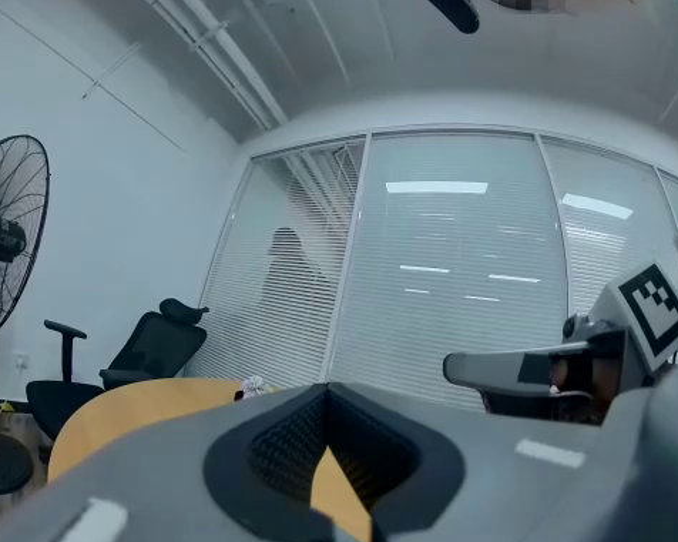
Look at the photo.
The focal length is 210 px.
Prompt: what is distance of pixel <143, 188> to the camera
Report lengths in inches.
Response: 43.8

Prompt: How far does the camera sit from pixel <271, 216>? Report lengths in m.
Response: 1.487

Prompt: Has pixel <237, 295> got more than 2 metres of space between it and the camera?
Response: No

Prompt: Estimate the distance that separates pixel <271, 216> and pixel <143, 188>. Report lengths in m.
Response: 0.970

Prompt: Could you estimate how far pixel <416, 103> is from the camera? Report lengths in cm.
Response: 135.2

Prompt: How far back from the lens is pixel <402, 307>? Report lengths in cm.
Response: 98.8

